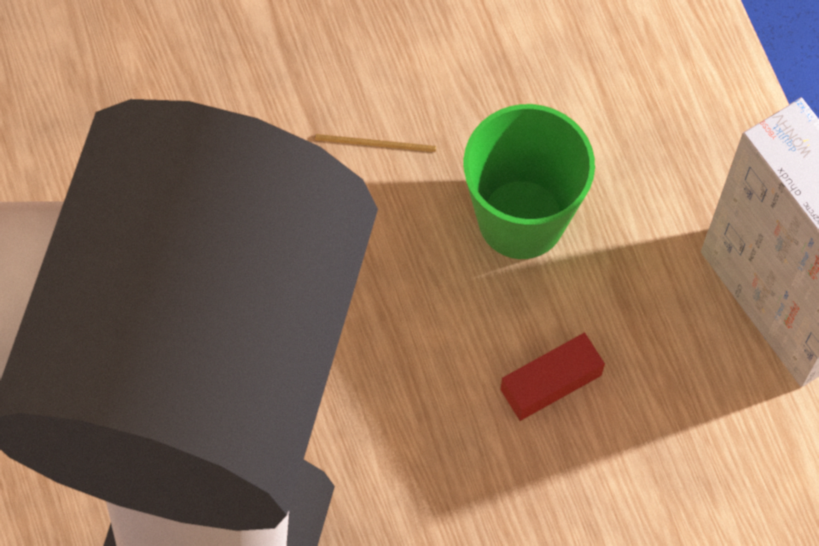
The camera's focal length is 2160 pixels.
**How far does the block at (552, 376) sit from the cup at (527, 177)? Round it. Reply in plain English.**
Straight-line distance, the cup at (527, 177) to the block at (552, 376): 0.13 m.

**the depth at the cup at (527, 177)? Round it. Answer in a sentence.**
The cup at (527, 177) has a depth from the camera of 1.23 m.

**How much distance separates the camera from point (804, 247)? Round it. Answer in a sentence.**
Point (804, 247) lies at roughly 1.08 m from the camera.

**What is the direct line distance between point (302, 151) and point (206, 280)? Round it. Answer in a sentence.**
The Euclidean distance from point (302, 151) to point (206, 280) measures 0.05 m.

**Which one is more distant from the lens: the block at (552, 376) or point (295, 230)? Answer in a sentence.**
Of the block at (552, 376) and point (295, 230), the one with the larger depth is the block at (552, 376).

**what depth is point (60, 223) at
Round it. Answer in a sentence.**
The picture puts point (60, 223) at a depth of 0.65 m.

